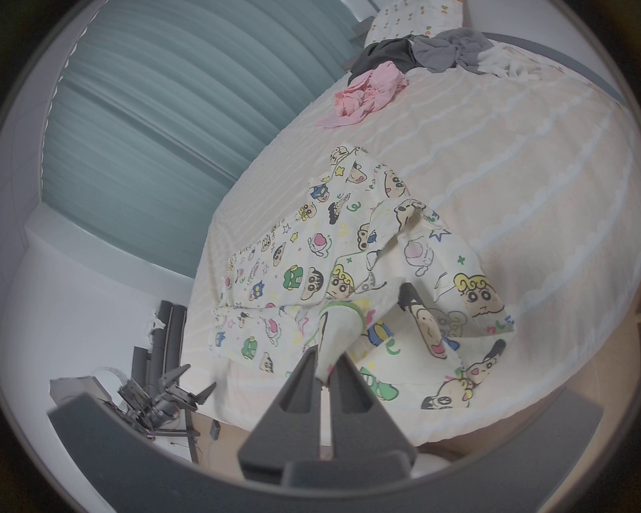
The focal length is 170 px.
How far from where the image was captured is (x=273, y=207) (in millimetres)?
508

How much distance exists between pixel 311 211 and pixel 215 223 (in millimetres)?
1081

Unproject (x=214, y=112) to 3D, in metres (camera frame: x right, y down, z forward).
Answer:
(-0.803, -1.092, 0.933)

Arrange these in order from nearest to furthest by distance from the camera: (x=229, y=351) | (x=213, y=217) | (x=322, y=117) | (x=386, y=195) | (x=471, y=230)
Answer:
(x=471, y=230) → (x=386, y=195) → (x=229, y=351) → (x=322, y=117) → (x=213, y=217)

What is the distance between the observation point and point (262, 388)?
251mm

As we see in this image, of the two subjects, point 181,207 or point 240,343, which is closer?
point 240,343

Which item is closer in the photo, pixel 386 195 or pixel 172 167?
pixel 386 195

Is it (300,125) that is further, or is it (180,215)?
(180,215)

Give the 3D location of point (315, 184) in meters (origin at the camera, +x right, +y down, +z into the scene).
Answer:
(-0.009, -0.156, 0.359)

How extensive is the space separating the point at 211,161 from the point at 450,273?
5.614 feet

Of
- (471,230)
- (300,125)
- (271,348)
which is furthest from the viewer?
(300,125)

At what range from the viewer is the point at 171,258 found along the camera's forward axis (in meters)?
1.79

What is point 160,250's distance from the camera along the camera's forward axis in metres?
1.64

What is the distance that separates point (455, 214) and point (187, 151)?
1.75 meters

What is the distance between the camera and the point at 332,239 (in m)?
0.28

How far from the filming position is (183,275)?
2.02m

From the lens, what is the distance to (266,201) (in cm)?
57.2

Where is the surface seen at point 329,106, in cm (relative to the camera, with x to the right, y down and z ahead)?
(4.1, -65.0, 60.3)

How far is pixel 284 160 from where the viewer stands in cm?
63.6

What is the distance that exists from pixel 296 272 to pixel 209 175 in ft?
5.07

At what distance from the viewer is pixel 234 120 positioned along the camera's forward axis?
103.4 cm

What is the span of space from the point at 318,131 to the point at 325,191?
384 millimetres

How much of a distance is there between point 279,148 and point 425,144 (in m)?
0.78
